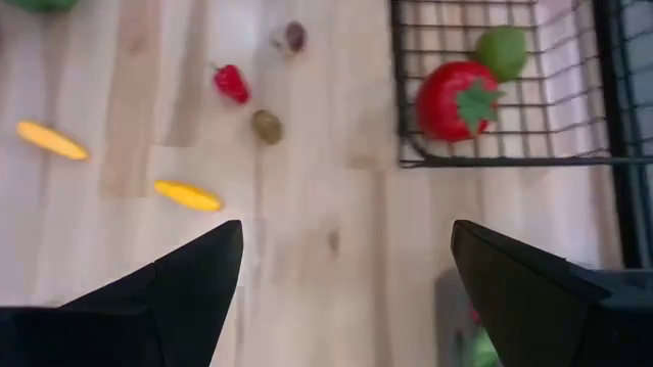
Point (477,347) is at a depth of 270 mm.
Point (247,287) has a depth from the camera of 292 mm.
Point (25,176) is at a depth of 293 mm.
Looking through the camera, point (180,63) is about 318 mm away.
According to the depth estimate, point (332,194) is 309 mm from the camera.
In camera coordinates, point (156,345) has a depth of 61 mm.
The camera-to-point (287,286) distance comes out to 295 mm.
